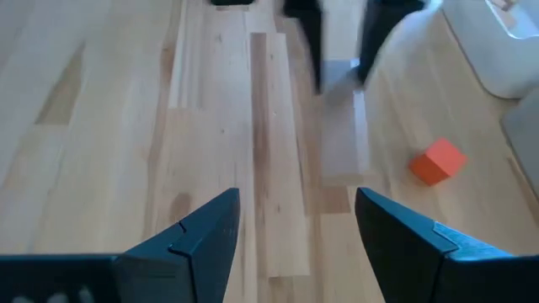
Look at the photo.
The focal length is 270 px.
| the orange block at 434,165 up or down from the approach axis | down |
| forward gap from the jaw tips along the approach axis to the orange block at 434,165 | 131 mm |
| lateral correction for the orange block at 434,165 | right |
